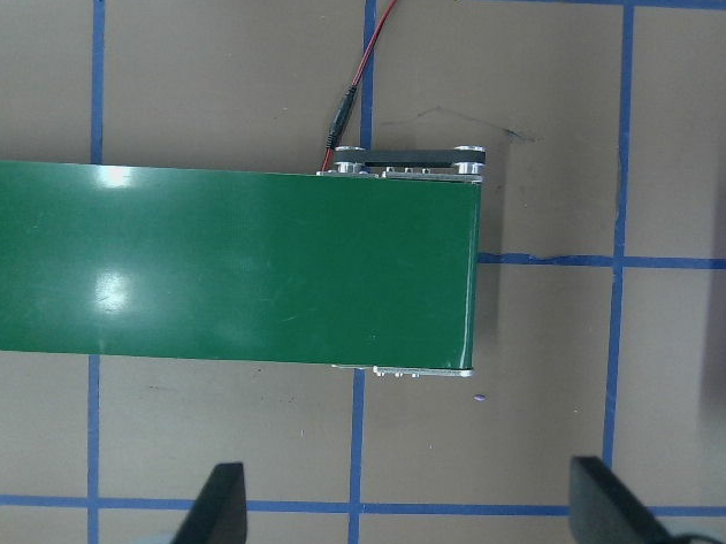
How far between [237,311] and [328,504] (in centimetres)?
21.4

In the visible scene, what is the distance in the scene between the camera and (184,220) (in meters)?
0.42

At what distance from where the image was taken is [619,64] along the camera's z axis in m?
0.48

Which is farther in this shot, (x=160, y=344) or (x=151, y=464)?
(x=151, y=464)

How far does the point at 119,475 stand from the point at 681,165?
1.952ft

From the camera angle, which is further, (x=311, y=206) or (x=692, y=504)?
(x=692, y=504)

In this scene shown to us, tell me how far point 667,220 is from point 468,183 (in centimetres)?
21.4

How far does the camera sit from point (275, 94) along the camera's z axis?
0.48 m

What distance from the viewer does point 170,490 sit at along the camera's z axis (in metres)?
0.50

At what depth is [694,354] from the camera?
0.50 meters

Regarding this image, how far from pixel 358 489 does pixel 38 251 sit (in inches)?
13.49

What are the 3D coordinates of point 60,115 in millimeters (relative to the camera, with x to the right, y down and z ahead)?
(-271, -140, 476)

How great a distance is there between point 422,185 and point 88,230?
0.866ft

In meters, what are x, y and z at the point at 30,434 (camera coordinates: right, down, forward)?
(-0.307, 0.150, 0.491)

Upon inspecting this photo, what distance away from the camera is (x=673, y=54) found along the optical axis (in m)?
0.48

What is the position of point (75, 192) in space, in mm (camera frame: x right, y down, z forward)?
(-224, -62, 415)

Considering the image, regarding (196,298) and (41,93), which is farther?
(41,93)

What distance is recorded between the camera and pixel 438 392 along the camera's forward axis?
19.50 inches

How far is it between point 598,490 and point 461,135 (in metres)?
0.40

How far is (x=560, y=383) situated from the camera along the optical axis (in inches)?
19.57

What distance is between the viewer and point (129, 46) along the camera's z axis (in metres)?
0.47
